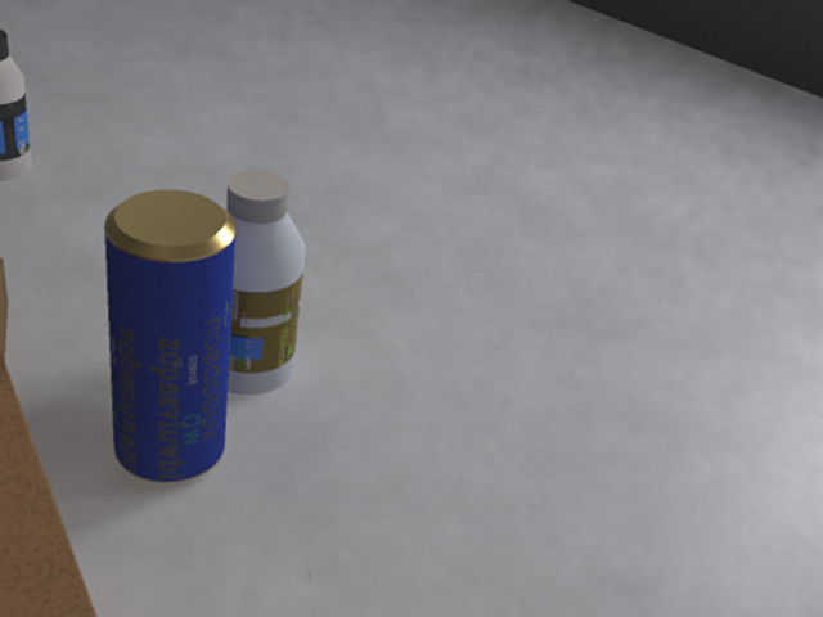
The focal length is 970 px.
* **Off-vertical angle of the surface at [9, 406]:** 90°
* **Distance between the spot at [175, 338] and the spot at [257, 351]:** 99 mm
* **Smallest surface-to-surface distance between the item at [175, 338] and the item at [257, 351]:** 25 mm
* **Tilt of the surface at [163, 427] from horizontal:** 90°
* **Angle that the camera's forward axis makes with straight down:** 55°
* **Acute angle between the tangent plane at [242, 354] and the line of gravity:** 0°
